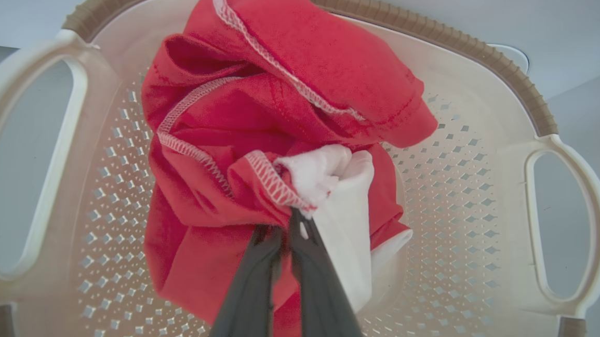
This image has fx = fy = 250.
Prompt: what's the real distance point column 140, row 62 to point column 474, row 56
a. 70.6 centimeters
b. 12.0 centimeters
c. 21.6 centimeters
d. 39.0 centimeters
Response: c

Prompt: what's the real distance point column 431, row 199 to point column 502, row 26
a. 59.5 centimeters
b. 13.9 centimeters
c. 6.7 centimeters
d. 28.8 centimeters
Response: b

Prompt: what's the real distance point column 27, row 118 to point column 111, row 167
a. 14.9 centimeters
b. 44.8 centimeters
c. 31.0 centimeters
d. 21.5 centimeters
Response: a

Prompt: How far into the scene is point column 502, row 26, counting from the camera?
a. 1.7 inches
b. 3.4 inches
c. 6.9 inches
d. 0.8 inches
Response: c

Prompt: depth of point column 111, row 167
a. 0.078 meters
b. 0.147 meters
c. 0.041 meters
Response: b

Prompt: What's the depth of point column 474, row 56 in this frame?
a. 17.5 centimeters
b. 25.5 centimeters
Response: a

